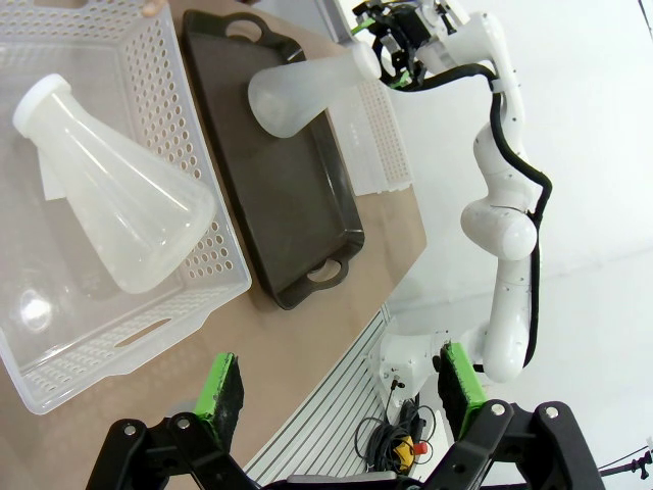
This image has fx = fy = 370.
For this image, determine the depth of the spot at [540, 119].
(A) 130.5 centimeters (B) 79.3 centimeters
A

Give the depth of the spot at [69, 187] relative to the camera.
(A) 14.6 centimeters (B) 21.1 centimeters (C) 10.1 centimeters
B

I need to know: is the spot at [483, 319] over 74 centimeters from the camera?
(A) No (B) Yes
B

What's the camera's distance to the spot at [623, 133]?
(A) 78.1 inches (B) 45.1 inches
B

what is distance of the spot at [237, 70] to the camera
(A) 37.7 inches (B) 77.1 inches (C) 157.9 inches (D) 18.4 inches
D

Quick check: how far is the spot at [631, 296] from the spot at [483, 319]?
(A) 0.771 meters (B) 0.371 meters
A

